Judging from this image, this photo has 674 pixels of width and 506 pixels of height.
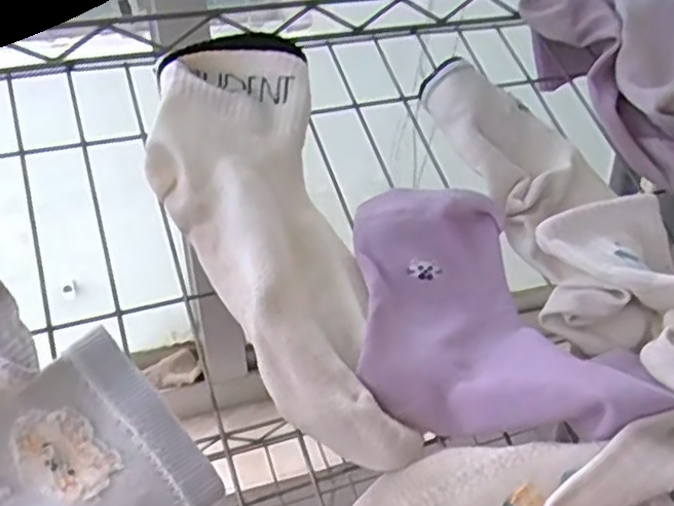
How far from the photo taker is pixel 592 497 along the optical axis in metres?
0.267

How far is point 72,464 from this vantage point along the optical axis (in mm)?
271

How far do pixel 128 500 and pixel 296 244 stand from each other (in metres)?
0.136

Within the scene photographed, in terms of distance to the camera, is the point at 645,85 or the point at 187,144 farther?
the point at 645,85

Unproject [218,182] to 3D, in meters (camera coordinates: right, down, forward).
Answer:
(-0.057, -0.034, 0.327)

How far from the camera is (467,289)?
34.4cm

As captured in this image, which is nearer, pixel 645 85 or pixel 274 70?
pixel 274 70

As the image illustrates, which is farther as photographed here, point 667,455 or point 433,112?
point 433,112

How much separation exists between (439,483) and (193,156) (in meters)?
0.185

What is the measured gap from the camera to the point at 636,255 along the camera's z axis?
34.0 centimetres

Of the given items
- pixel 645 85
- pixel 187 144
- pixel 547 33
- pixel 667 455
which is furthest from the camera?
pixel 547 33

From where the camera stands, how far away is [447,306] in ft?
1.103

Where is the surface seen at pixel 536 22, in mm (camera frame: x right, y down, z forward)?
(134, -154, 452)

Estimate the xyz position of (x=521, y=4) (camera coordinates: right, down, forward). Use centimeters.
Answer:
(12.4, -16.7, 45.5)

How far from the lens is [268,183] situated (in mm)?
337

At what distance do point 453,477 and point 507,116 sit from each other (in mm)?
210

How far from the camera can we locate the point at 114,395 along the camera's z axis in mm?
288

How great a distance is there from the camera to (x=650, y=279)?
31.2cm

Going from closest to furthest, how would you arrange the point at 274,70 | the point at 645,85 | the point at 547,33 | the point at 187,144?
the point at 187,144
the point at 274,70
the point at 645,85
the point at 547,33

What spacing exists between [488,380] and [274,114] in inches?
6.85

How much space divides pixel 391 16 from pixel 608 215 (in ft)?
0.616

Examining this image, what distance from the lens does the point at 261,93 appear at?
1.208 ft
